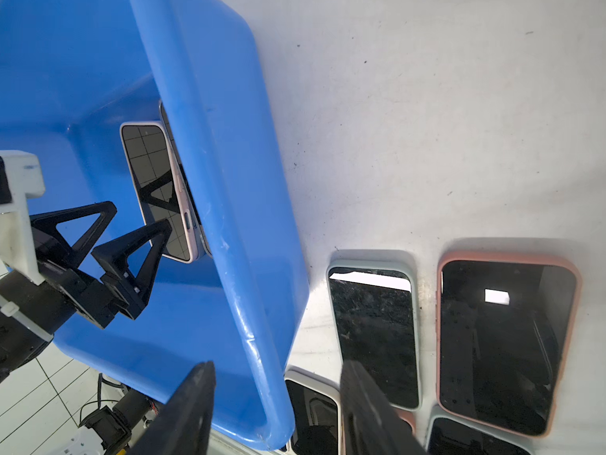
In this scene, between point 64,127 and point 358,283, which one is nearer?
point 358,283

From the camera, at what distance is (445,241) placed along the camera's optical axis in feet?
0.673

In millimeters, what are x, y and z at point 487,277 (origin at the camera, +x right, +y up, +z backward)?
(126, -32, -195)

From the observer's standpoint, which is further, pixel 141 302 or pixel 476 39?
pixel 141 302

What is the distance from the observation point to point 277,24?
19.5cm

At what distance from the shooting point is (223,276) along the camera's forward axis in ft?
0.426

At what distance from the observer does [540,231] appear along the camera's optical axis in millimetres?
181

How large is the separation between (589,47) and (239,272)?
0.202 metres

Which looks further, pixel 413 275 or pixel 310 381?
pixel 310 381

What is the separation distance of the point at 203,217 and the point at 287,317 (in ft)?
0.365

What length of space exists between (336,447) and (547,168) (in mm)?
354

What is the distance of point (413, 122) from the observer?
18.4 centimetres

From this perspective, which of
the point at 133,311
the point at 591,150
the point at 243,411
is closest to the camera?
the point at 591,150

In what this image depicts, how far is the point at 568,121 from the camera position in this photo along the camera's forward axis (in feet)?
0.514

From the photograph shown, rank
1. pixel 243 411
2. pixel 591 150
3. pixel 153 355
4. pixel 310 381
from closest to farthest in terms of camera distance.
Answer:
1. pixel 591 150
2. pixel 243 411
3. pixel 153 355
4. pixel 310 381

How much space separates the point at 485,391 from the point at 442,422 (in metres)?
0.055

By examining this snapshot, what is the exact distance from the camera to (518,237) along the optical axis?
0.186 meters

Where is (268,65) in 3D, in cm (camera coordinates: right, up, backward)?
(-2.9, 12.0, -20.8)

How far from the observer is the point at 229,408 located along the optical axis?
0.649 feet

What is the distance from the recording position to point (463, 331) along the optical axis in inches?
8.56

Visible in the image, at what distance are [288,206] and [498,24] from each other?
16.6 centimetres

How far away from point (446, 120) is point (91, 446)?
682 millimetres

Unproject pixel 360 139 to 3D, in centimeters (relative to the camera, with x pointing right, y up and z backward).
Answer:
(4.1, 6.1, -20.1)
